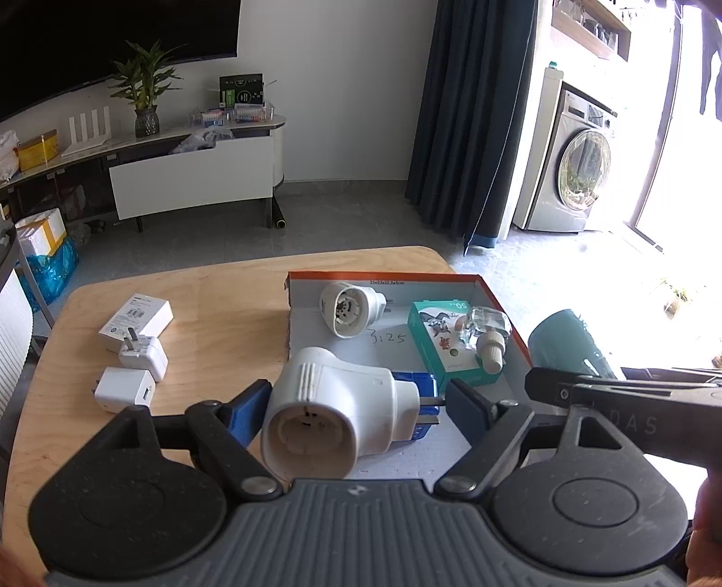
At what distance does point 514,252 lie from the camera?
1425 mm

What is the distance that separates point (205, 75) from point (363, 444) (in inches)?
61.91

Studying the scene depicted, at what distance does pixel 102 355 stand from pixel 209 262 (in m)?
0.887

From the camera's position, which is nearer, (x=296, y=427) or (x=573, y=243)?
(x=296, y=427)

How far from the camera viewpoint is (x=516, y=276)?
1.255 meters

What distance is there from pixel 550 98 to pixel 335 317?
1574 mm

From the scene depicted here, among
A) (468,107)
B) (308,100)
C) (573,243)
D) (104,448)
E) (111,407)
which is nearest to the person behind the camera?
(104,448)

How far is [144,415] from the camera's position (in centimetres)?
7.8

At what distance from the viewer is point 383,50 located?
1236 mm

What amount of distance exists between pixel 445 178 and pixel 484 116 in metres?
0.332

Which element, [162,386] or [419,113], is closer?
[162,386]

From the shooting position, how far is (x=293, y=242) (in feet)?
4.157

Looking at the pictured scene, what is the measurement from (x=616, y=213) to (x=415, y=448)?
253.3 cm

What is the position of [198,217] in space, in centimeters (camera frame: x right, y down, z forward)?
(-73.7, -41.7, 137.1)

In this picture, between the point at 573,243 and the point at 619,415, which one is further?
the point at 573,243

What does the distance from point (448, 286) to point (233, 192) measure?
971mm

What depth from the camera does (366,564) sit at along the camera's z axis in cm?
4.0

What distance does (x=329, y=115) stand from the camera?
1409 millimetres

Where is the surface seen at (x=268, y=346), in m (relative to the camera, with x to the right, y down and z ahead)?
(-0.093, 0.038, 0.335)

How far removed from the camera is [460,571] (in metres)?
0.038

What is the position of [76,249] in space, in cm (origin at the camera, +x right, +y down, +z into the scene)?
(-117.0, -24.3, 100.3)

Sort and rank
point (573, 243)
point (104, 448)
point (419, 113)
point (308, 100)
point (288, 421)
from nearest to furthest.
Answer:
point (104, 448), point (288, 421), point (308, 100), point (419, 113), point (573, 243)

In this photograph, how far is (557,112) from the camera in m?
1.196
